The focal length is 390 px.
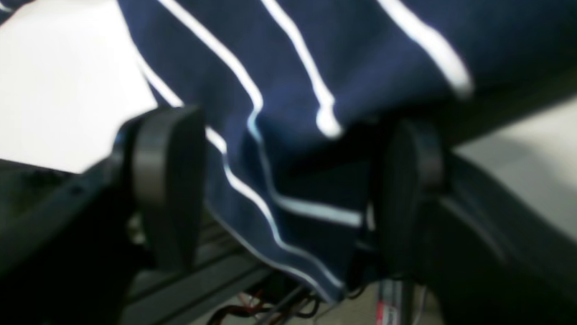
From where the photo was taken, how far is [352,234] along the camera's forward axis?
0.390 feet

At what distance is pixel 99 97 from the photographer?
0.200 metres

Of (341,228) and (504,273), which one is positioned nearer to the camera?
(504,273)

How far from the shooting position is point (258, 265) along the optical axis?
417 mm

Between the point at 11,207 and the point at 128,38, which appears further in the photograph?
the point at 11,207

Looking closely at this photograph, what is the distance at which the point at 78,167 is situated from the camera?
22.0cm

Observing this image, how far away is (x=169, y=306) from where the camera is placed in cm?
32.9

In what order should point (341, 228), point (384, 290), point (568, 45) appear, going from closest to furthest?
point (568, 45) → point (341, 228) → point (384, 290)

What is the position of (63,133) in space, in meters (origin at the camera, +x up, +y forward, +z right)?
(0.017, 0.224, -0.130)

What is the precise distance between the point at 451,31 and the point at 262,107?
63 millimetres

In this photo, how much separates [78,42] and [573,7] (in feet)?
0.693

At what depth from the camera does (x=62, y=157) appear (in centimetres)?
22.8

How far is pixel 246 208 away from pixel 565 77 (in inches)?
3.99

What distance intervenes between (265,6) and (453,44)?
6.3cm

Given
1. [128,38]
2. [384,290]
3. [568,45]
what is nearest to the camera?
[568,45]

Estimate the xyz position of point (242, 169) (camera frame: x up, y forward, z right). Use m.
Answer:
(-0.002, 0.140, -0.017)

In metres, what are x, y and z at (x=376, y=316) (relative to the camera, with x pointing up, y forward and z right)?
(-0.364, 0.938, 0.207)

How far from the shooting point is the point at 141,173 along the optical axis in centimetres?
8.2

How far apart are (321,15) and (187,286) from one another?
291 millimetres

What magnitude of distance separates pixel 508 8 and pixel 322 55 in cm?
4.9

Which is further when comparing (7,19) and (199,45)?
(7,19)

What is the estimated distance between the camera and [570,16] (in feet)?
0.278

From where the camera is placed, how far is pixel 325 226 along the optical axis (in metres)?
0.125
